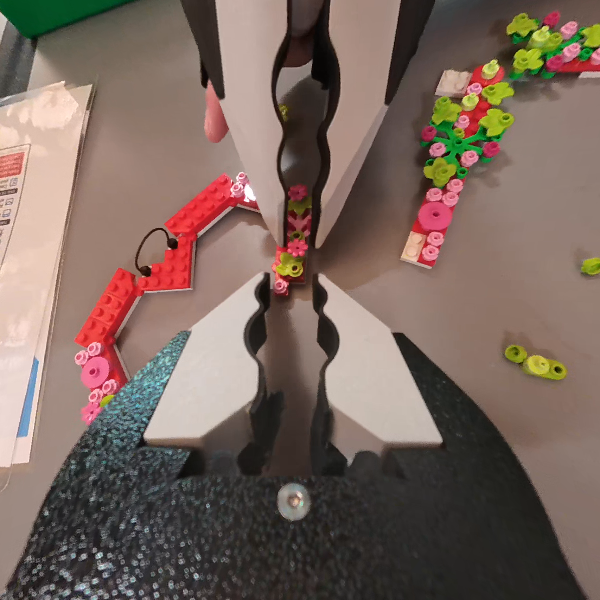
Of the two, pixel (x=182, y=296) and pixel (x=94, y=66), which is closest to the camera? That would be pixel (x=182, y=296).
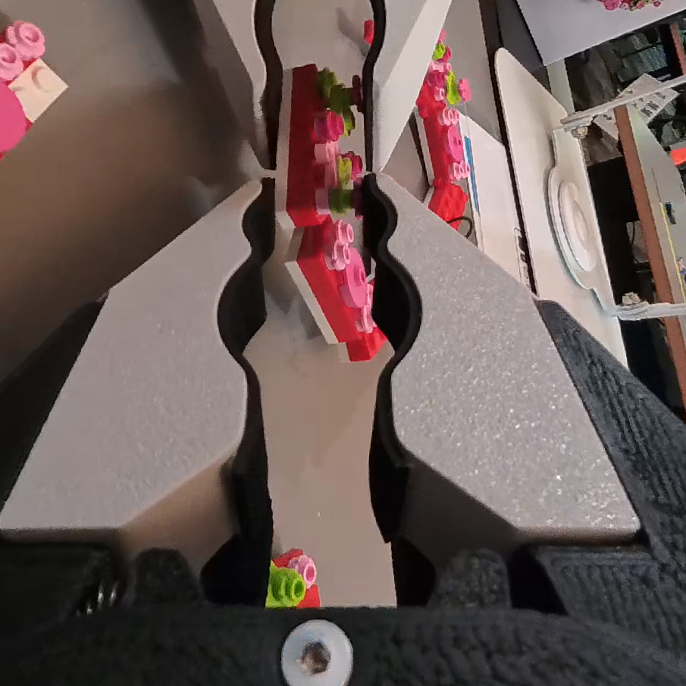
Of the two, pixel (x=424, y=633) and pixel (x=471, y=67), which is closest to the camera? That would be pixel (x=424, y=633).
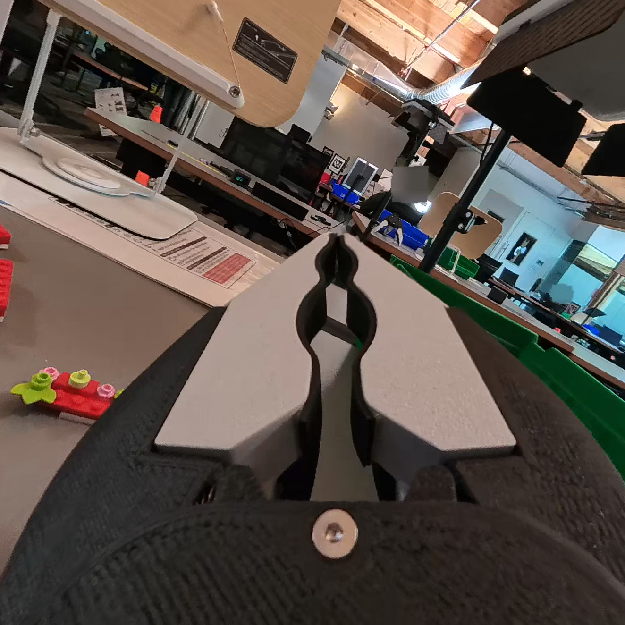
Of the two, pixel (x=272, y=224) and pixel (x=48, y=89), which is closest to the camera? That would be pixel (x=272, y=224).
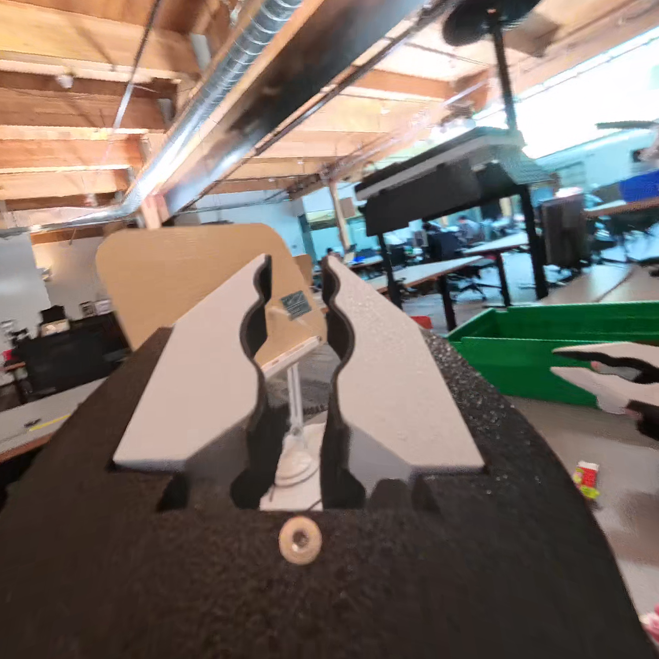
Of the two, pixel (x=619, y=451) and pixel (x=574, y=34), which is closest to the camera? That would be pixel (x=619, y=451).
